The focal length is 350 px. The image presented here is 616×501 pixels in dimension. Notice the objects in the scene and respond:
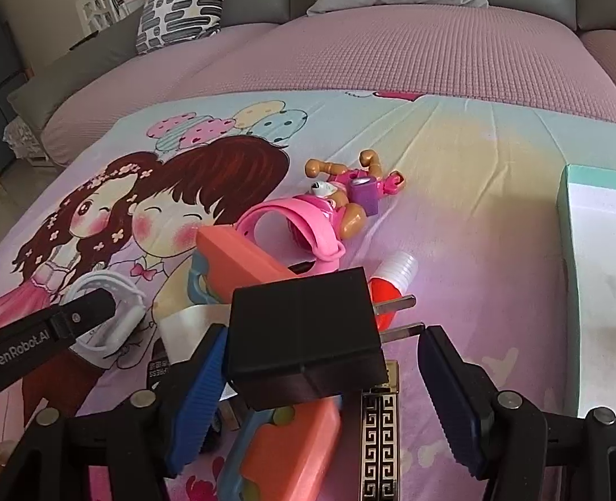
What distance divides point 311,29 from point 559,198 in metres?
0.573

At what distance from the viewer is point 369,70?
15.12 inches

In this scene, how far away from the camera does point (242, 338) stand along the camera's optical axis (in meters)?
0.112

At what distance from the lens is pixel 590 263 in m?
0.147

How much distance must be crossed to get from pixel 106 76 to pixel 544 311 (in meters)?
1.314

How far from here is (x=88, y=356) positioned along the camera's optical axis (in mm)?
194

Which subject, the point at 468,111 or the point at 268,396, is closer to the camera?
the point at 268,396

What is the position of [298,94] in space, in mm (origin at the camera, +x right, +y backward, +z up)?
(-11, -370, 177)

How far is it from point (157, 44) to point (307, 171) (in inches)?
41.26

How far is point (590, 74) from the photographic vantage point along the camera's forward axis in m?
0.304

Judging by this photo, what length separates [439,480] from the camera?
0.114m

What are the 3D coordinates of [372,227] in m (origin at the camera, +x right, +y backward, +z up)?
(0.039, -0.210, 0.014)

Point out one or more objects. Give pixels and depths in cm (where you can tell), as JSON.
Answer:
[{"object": "small doll", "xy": [350, 189], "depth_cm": 20.2}, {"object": "black plug adapter", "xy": [305, 343], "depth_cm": 10.7}, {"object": "pink watch", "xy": [299, 229]}]

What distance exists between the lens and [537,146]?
0.217 m

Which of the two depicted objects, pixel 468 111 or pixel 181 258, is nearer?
pixel 181 258

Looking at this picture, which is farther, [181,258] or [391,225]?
[181,258]

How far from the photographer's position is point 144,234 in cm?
26.3

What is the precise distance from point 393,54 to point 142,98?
540 millimetres
